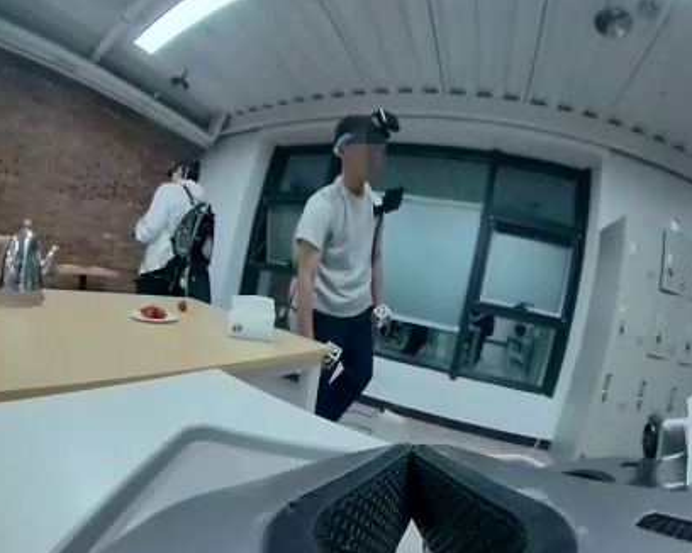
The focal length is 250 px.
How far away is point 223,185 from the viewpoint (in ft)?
10.038

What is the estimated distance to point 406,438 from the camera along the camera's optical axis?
1.515 meters

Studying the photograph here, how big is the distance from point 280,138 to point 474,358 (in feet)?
10.420

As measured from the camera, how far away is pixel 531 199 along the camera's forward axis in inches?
77.36

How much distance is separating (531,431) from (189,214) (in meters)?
3.117

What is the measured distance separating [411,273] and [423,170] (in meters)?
1.062

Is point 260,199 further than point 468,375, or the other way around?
point 260,199

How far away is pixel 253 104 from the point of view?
9.200 feet

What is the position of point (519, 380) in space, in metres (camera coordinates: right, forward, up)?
(1.512, 1.790, -0.898)

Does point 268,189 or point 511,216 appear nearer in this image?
point 511,216

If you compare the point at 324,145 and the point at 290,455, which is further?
the point at 324,145

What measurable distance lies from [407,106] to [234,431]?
8.651ft

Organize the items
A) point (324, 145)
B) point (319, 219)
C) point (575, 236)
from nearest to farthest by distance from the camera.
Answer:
point (319, 219) → point (575, 236) → point (324, 145)

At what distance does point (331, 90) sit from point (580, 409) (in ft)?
11.328

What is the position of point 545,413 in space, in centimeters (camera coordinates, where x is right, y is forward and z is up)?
(162.4, 151.4, -111.0)

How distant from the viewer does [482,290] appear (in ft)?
6.700

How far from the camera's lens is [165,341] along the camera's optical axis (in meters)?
0.560

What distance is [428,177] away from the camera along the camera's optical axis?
2.407m

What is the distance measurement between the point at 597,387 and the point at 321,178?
3146 mm

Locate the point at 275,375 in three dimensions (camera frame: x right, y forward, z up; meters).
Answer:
(-0.192, 0.647, -0.254)

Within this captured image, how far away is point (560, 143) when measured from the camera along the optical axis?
5.247ft

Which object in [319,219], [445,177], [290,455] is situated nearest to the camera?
[290,455]

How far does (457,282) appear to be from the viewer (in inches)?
83.64
